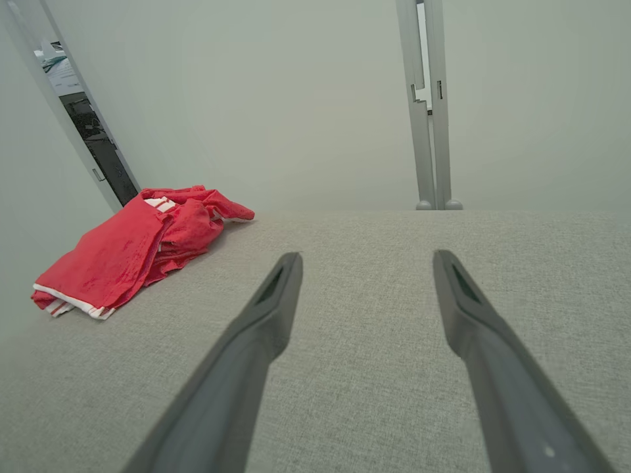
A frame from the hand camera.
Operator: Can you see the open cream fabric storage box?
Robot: No.
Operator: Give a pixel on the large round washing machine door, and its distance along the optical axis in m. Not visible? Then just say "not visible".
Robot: not visible
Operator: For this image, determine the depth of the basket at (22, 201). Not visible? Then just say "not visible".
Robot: not visible
Operator: Can you estimate how far point (606, 178) is from point (392, 416)?
Robot: 0.66 meters.
Operator: Please compute the straight-line distance between point (167, 51) and point (505, 218).
Robot: 0.92 meters.
